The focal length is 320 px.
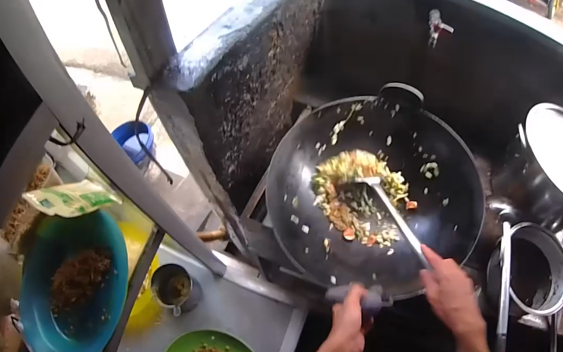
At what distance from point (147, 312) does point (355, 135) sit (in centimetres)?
64.6

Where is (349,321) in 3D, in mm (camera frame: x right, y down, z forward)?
(97, 219, 441)

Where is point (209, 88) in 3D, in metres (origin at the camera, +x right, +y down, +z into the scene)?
(-0.123, -0.145, 0.511)

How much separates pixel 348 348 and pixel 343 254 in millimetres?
265

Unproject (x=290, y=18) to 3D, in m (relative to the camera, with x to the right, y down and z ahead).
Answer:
(0.007, -0.350, 0.656)

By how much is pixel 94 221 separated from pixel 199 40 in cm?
34.7

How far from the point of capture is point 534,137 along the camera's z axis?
22.84 inches

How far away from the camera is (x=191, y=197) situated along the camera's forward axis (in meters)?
1.703

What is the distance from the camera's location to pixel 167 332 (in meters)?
0.612

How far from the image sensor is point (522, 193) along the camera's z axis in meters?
0.665

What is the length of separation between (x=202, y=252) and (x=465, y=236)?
0.522 m

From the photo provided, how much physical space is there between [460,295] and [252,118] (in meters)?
0.551

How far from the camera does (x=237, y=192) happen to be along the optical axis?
77.6 centimetres

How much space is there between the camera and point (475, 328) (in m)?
0.351

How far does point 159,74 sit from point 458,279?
1.878 feet

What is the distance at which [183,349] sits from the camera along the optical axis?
23.22 inches

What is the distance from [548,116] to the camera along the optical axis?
603 millimetres

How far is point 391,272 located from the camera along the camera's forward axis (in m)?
0.622
